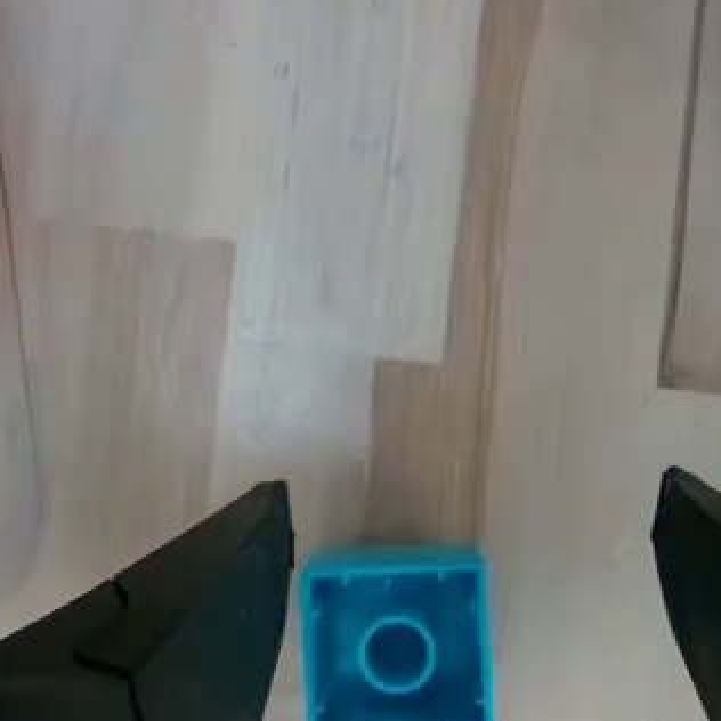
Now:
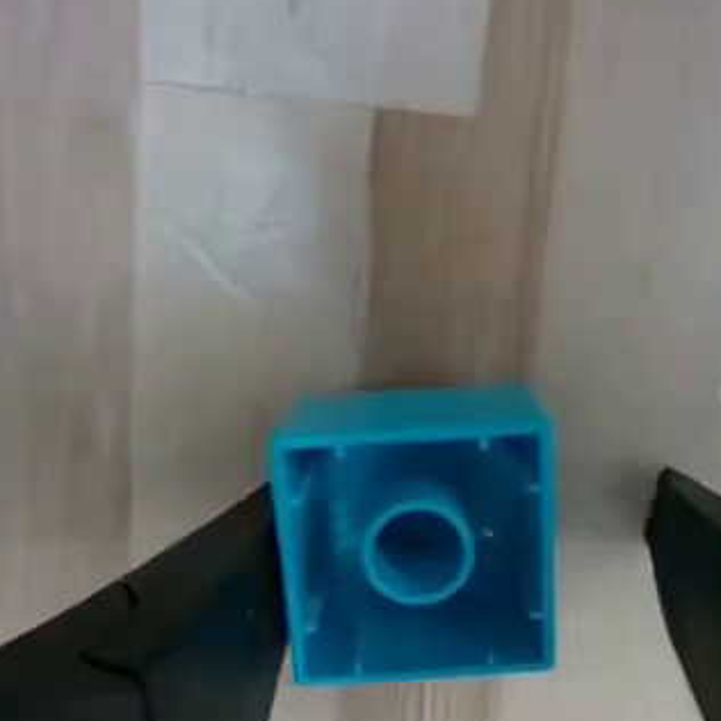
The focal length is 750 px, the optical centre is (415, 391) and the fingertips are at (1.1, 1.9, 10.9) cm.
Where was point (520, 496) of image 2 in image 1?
[466, 615]
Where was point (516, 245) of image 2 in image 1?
[469, 448]
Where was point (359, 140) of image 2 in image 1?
[365, 378]
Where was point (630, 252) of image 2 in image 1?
[547, 453]
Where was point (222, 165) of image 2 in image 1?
[274, 393]
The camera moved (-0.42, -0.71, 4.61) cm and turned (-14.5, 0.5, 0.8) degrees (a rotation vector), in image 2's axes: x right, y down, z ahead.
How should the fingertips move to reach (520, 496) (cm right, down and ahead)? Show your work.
Same point in image 1: (466, 615)
Lens distortion: small
Corrected for the turn = (466, 615) rotated by (14.5, -0.5, -0.8) degrees = (459, 418)
Parallax in y = 418 - 496 = -78 px
Pixels from centre = 418 - 391 = 27 px
Depth = (focal length * move down - pixels from centre * move ahead) / parallax = (750 * (-0.71) - 27 * 4.61) / (-78) = (-532.5 - 124.47) / (-78) = -656.97 / (-78) = 8.4 cm
Right of the camera = (x - centre x) * depth / focal length = (520 - 415) * 8.4 / 750 = 1.2 cm
Down from the camera = (y - centre y) * depth / focal length = (496 - 391) * 8.4 / 750 = 1.2 cm
From the fingertips = (right, down, depth) - fingertips = (1.2, 1.2, 8.4) - (1.1, 1.9, 10.9) = (0.1, -0.7, -2.5) cm
Between the fingers? maybe
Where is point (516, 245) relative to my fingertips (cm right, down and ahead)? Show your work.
Same point in image 1: (469, 448)
Lens distortion: small
Corrected for the turn = (469, 448) rotated by (14.5, -0.5, -0.8) degrees = (463, 256)
Parallax in x = 463 - 516 = -53 px
Pixels from centre = 463 - 415 = 48 px
Depth = (focal length * move right - pixels from centre * move ahead) / parallax = (750 * (-0.42) - 48 * 4.61) / (-53) = (-315 - 221.28) / (-53) = -536.28 / (-53) = 10.1 cm
Right of the camera = (x - centre x) * depth / focal length = (516 - 415) * 10.1 / 750 = 1.4 cm
Down from the camera = (y - centre y) * depth / focal length = (245 - 391) * 10.1 / 750 = -2.0 cm
From the fingertips = (right, down, depth) - fingertips = (1.4, -2.0, 10.1) - (1.1, 1.9, 10.9) = (0.3, -3.9, -0.8) cm
Between the fingers? no
